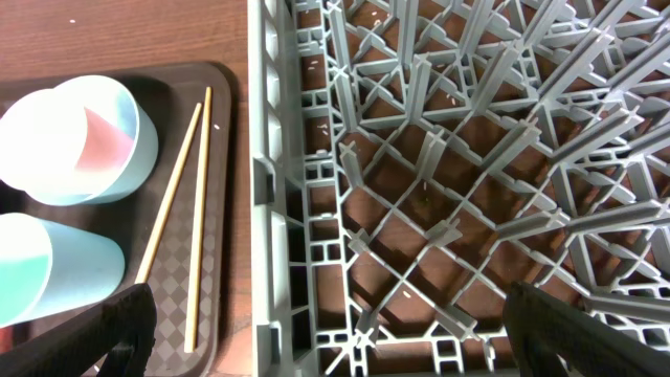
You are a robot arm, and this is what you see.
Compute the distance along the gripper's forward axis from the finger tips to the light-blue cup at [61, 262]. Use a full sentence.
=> The along-axis distance from the fingertips to the light-blue cup at [61, 262] works out to 119 mm.
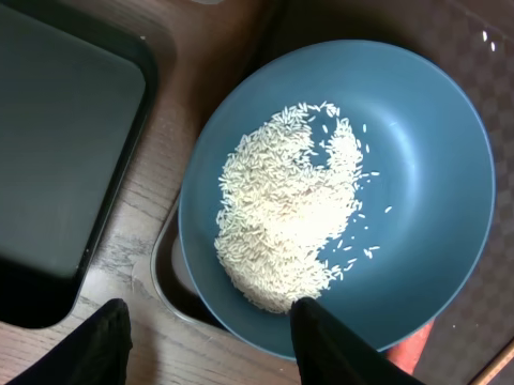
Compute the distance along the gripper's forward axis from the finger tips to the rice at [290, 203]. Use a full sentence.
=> The along-axis distance from the fingertips to the rice at [290, 203] works out to 147 mm.
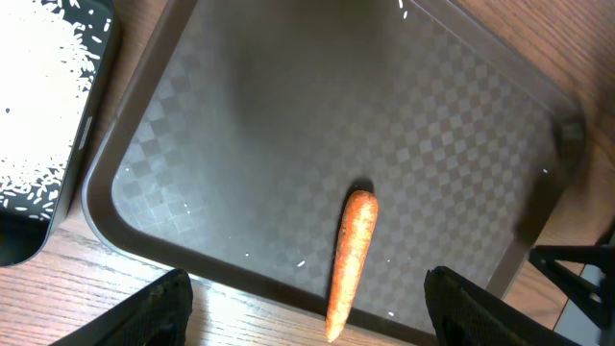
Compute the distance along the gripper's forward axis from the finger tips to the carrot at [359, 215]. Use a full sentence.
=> The along-axis distance from the fingertips to the carrot at [359, 215] works out to 152 mm.
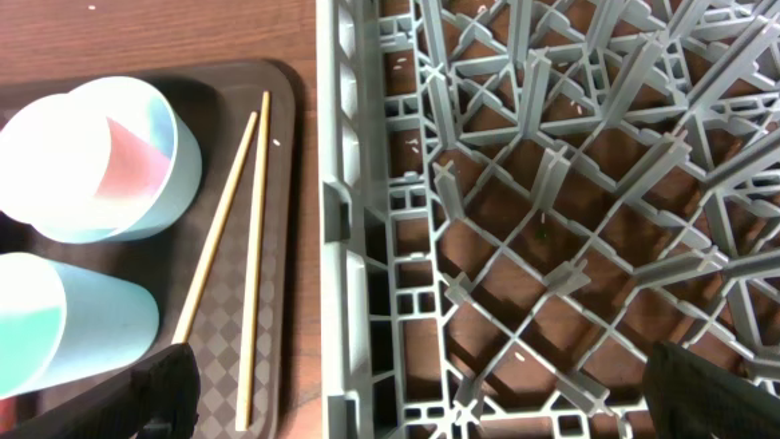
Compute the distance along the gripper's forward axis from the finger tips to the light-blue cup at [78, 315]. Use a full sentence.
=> The along-axis distance from the fingertips to the light-blue cup at [78, 315] works out to 120 mm.
